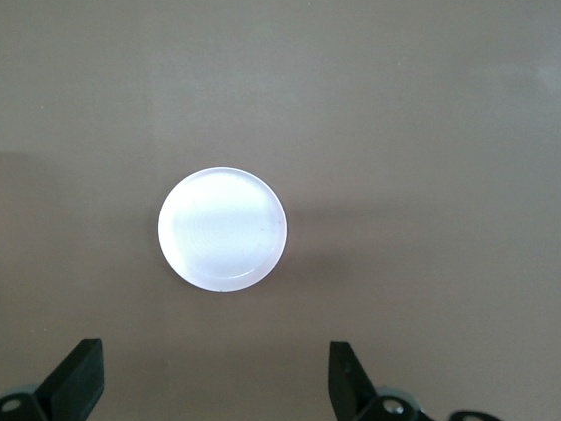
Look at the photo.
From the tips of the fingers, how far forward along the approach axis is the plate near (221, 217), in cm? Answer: around 41 centimetres
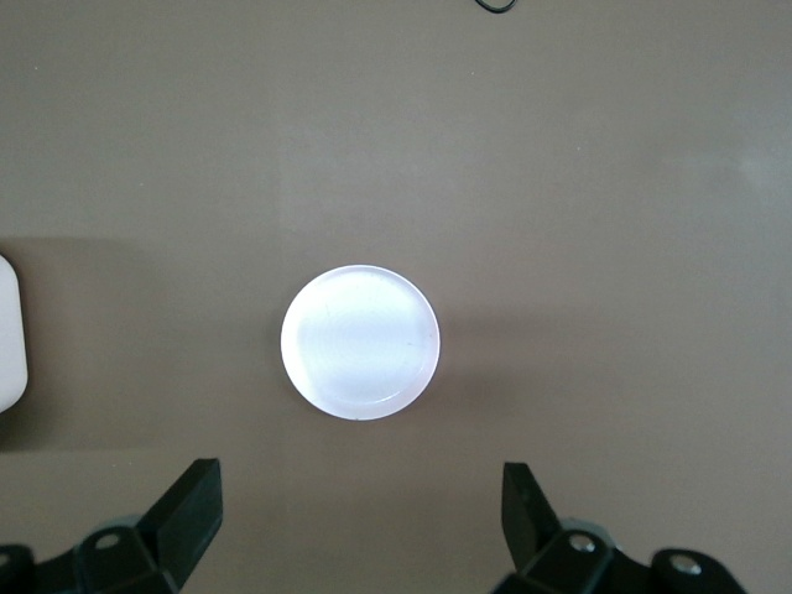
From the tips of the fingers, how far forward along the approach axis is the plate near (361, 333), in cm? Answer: around 41 centimetres
